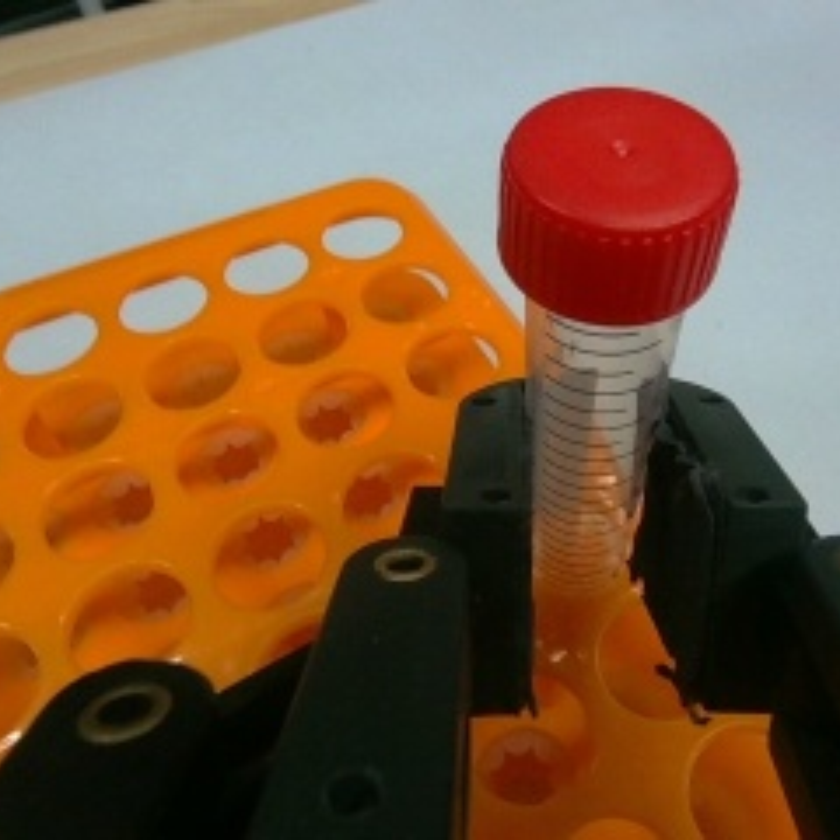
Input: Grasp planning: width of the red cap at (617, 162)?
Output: 1.7 centimetres.
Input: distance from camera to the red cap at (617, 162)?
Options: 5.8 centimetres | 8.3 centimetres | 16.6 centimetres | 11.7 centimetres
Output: 5.8 centimetres
